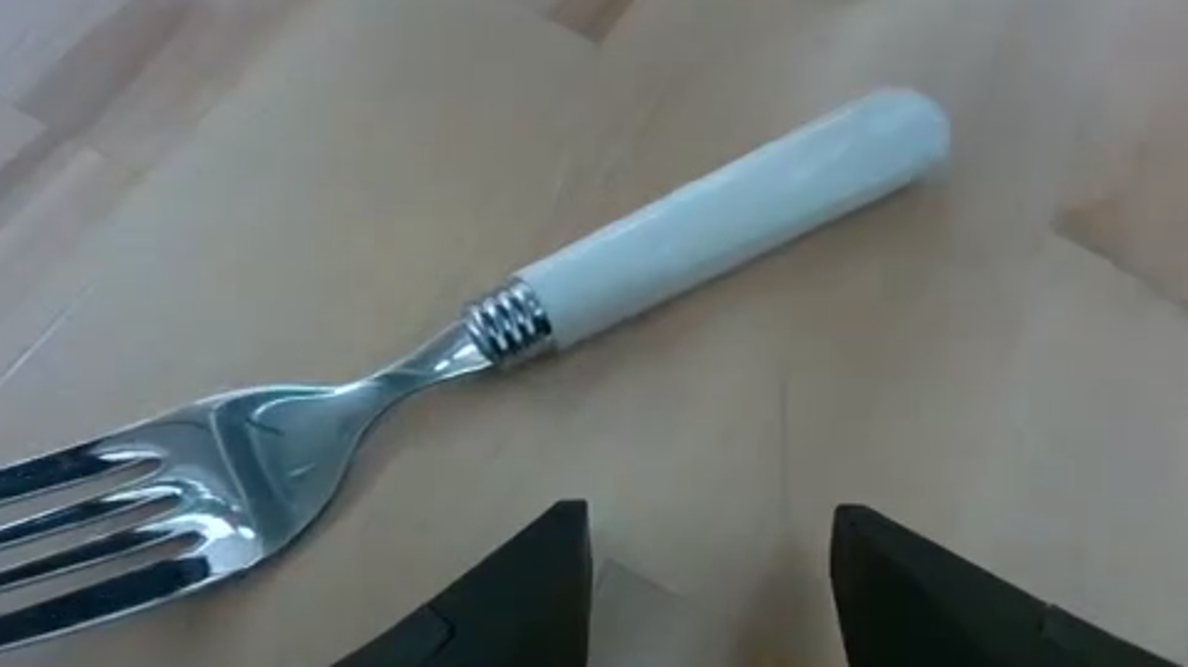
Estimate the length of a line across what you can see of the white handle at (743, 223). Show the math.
Actual span ≈ 1.5 cm
Edge pixels: (718, 172), (759, 254)
Apparent span = √((759 − 718)² + (254 − 172)²) = 92 px
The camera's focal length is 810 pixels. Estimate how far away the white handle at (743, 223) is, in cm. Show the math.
Depth = focal length × actual span ÷ apparent span = 810 × 1.5 ÷ 92 = 13.2 cm
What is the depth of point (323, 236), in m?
0.121
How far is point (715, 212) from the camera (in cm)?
12.8
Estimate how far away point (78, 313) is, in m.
0.110
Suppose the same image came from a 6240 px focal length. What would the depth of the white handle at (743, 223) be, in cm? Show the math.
Depth = focal length × actual span ÷ apparent span = 6240 × 1.5 ÷ 92 = 101.7 cm
